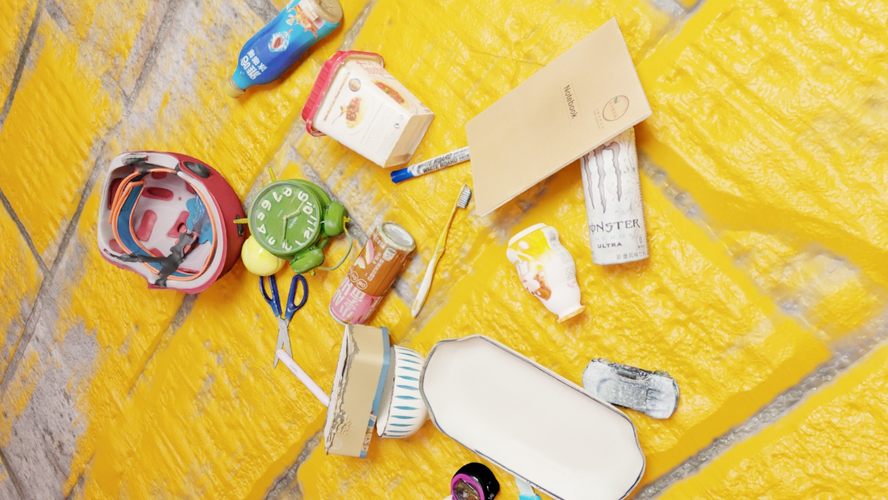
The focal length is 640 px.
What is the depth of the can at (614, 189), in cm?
66.0
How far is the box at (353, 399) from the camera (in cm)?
84.1
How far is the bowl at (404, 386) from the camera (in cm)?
81.1
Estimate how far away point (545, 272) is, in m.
0.672
